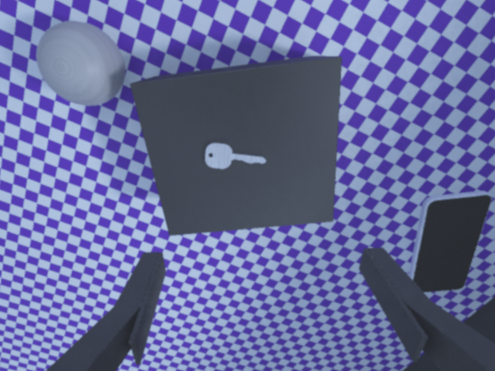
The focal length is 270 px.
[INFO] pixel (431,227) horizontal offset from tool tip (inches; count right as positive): 9
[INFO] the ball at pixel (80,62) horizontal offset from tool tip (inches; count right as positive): -5
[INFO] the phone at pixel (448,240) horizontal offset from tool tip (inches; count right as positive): 10
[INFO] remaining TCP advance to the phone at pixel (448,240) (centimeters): 19
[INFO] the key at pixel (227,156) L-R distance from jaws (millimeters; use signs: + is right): -13
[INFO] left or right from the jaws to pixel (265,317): right
